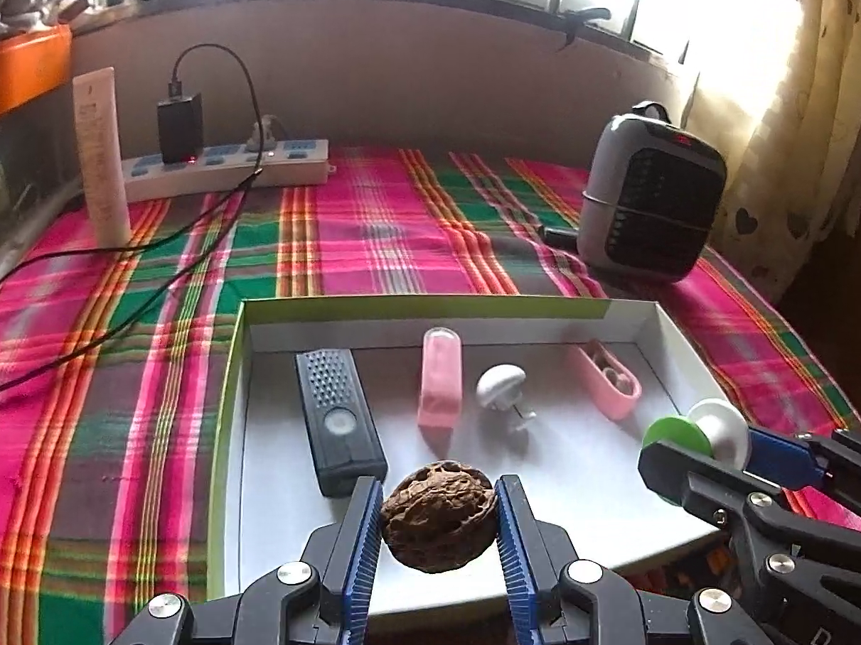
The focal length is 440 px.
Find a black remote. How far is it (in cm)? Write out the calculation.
Pixel: (336, 411)
Edge pixels: (306, 428), (370, 414)
Apparent size = sqrt((370 - 306)^2 + (428 - 414)^2) = 66 px
True size: about 2.6 cm
Distance from the camera = focal length * true size / apparent size = 440 * 2.6 / 66 = 17.3 cm
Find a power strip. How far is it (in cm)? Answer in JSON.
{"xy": [222, 167], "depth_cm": 33.5}
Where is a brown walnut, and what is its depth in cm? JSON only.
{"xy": [439, 517], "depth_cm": 10.3}
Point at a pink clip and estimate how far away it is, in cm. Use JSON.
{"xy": [605, 376], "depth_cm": 21.8}
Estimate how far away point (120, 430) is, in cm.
16.9
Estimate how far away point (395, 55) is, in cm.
43.3
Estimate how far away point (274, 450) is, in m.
0.177
